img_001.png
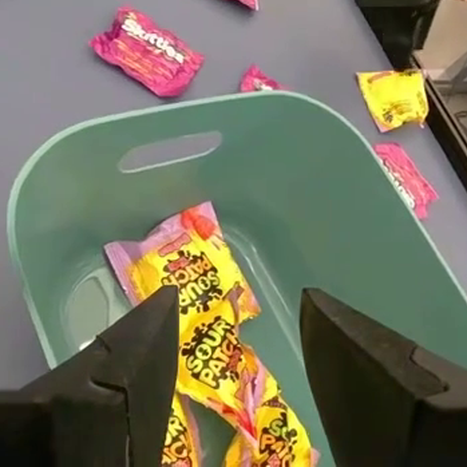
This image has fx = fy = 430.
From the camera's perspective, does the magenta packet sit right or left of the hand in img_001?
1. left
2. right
2
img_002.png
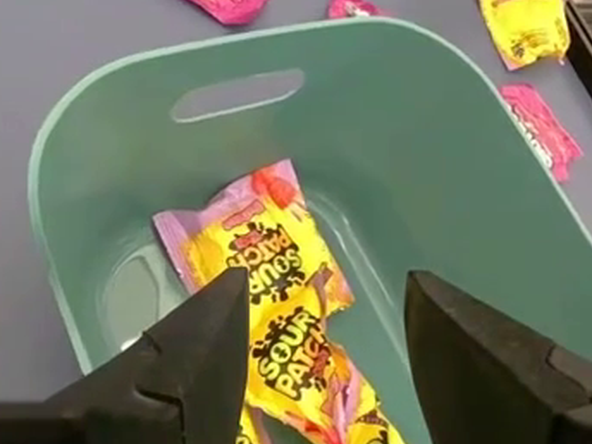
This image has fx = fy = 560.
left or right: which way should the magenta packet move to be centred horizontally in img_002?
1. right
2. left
2
